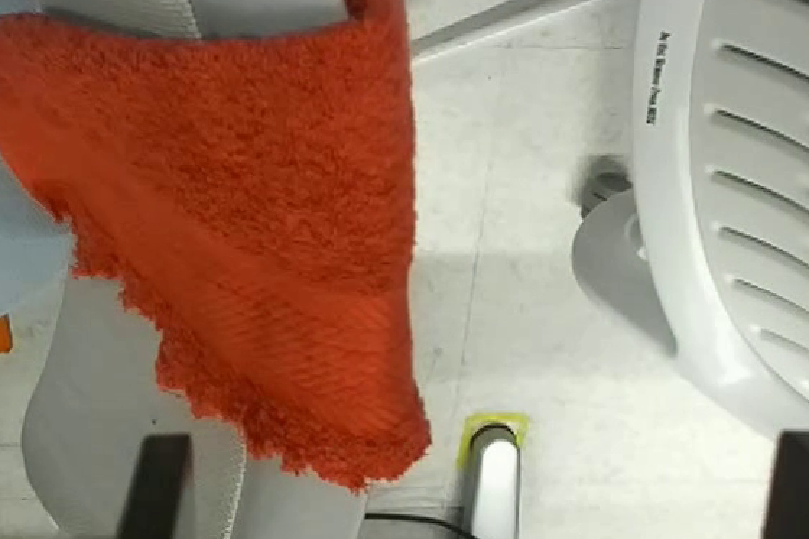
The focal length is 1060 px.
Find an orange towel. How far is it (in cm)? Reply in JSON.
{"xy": [213, 149], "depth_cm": 30.0}
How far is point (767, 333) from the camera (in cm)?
65.7
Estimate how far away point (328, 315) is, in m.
0.320
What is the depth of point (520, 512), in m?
1.530
